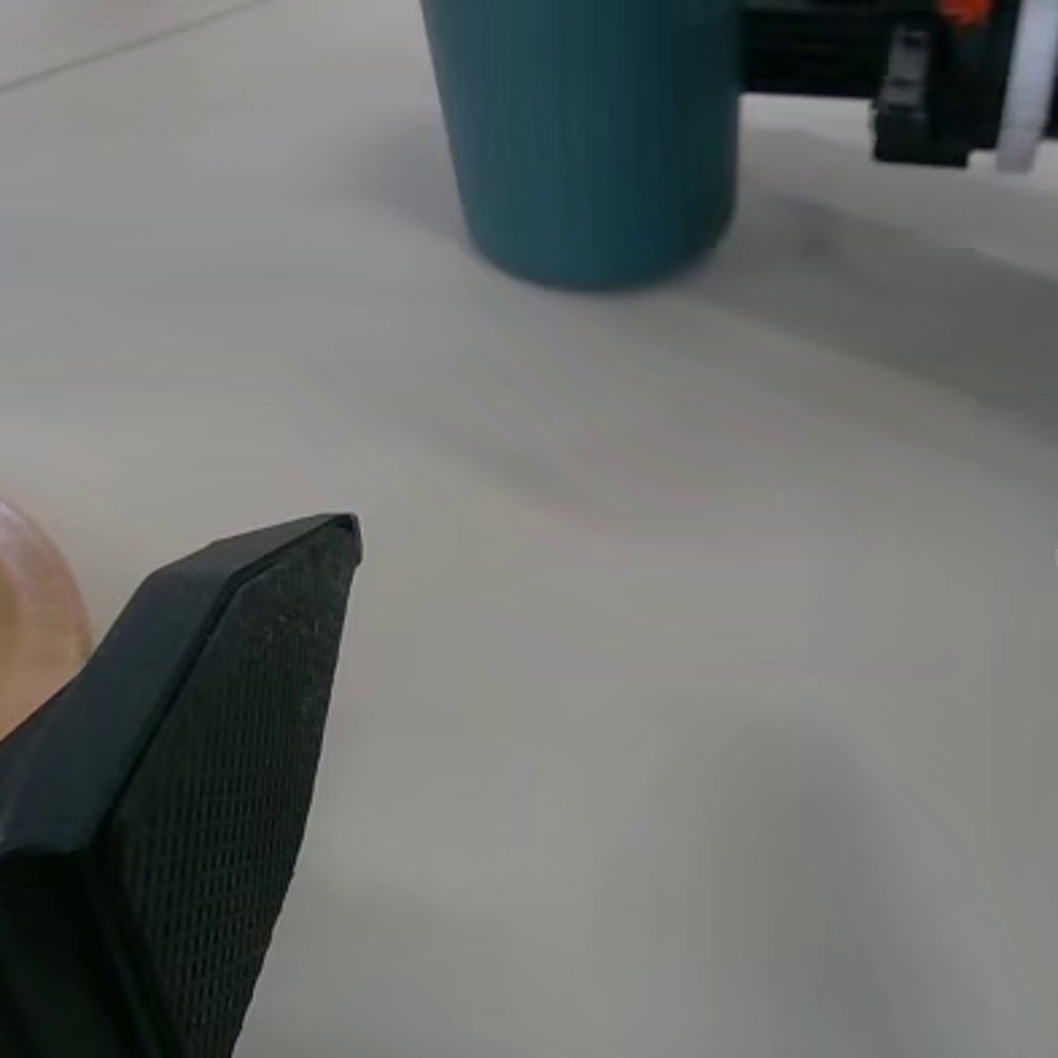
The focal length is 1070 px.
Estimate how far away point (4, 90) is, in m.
0.37
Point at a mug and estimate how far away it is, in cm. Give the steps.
Position in the image: (580, 60)
Opposite edges: (432, 53), (738, 53)
Apparent size = 738 - 432 = 306 px
Actual size ≈ 7.5 cm
Distance = focal length · actual size / apparent size = 1070 · 7.5 / 306 = 26.2 cm
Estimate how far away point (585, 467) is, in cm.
22.7
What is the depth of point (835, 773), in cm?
16.4
